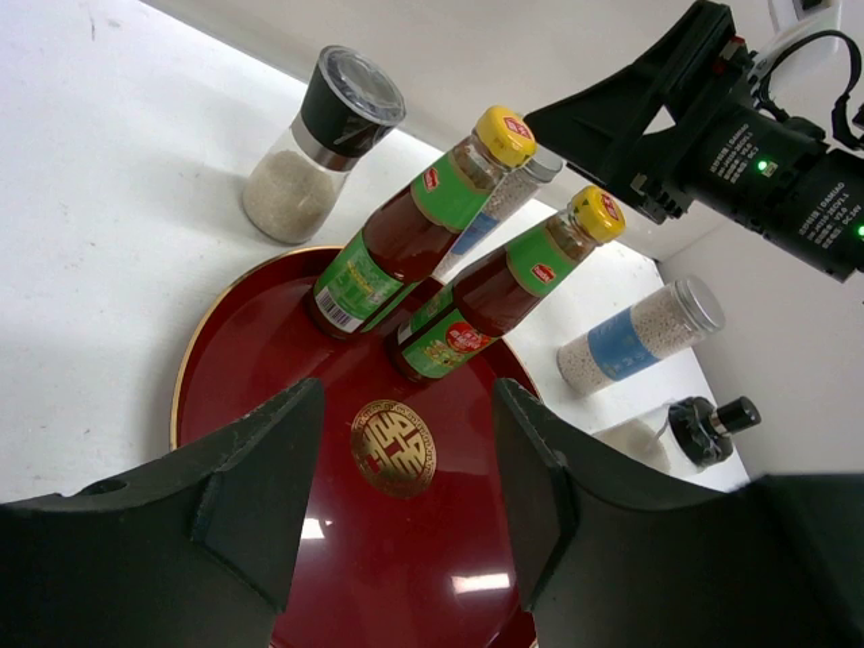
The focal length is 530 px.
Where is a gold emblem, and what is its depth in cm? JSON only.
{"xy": [392, 439], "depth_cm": 36.7}
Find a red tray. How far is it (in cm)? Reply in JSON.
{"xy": [407, 566], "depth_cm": 32.7}
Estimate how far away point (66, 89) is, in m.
0.35
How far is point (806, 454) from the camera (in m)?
0.70
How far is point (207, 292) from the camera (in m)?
0.34
